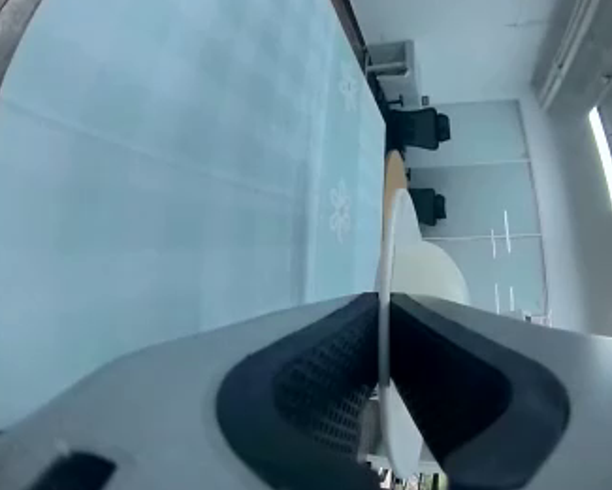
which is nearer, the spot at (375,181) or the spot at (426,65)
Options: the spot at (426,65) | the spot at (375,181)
the spot at (375,181)
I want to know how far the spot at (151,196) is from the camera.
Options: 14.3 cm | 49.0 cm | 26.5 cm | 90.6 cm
26.5 cm
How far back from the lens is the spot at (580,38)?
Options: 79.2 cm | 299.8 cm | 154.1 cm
154.1 cm
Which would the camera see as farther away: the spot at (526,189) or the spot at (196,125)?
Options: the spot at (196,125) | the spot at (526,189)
the spot at (526,189)
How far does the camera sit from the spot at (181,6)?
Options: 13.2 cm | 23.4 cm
23.4 cm
